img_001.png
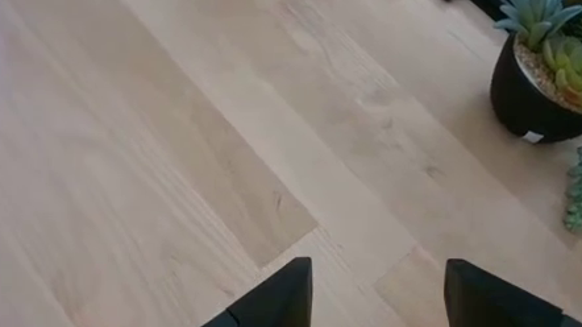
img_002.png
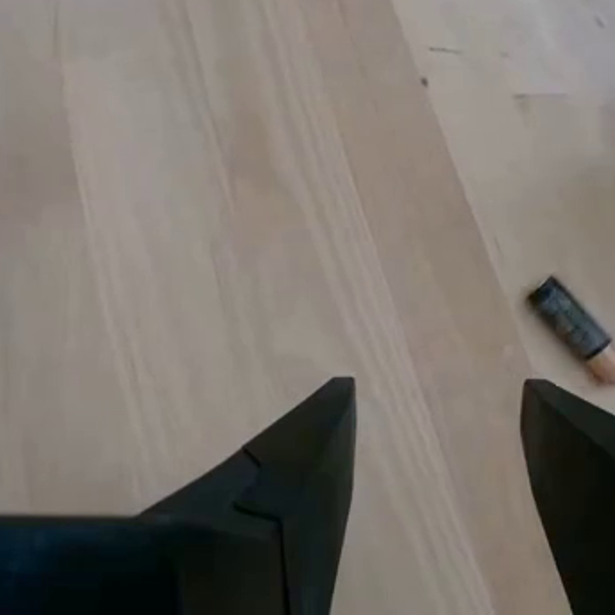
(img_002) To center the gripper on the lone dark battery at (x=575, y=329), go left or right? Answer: Right
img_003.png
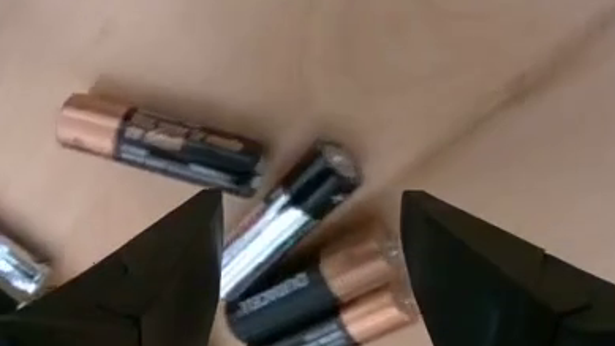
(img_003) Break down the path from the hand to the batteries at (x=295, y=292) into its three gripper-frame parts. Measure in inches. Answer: Left: 0.2 inches, then down: 1.0 inches, then forward: 0.3 inches
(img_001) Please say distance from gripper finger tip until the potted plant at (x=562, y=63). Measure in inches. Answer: ~10.2 inches
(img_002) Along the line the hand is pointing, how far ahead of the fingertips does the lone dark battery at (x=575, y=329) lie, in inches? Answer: ~4.4 inches
